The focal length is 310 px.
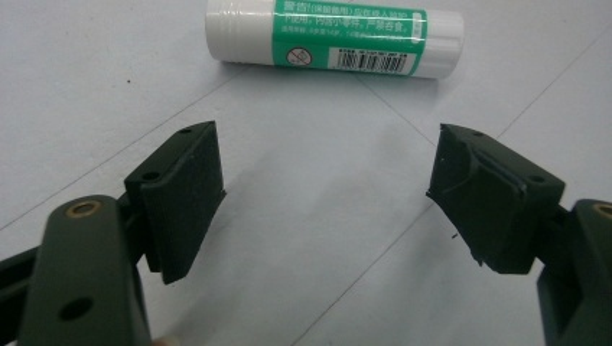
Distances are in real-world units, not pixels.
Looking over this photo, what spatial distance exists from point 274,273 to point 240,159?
0.146ft

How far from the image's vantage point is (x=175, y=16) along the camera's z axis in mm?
147

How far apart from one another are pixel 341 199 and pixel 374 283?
0.031m

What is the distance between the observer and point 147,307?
4.00 inches

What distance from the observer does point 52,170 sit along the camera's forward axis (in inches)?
4.67

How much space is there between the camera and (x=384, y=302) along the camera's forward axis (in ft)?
0.339

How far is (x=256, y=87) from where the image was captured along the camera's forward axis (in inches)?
5.25

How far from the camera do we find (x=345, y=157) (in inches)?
4.80

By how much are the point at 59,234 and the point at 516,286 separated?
0.130 meters

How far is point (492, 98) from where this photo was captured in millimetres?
133

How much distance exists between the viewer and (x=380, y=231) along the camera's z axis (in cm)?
11.2

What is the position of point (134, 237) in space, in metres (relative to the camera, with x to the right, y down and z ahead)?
(-0.040, 0.015, 0.072)

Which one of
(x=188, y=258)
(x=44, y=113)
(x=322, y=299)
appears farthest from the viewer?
(x=44, y=113)

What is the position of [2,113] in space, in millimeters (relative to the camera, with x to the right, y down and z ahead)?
(-124, -25, 127)

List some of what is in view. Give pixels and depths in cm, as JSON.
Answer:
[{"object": "glue stick", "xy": [334, 36], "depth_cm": 11.6}]

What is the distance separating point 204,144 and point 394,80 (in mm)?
87

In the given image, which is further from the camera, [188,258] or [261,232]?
[261,232]

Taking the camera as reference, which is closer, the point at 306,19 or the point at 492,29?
the point at 306,19
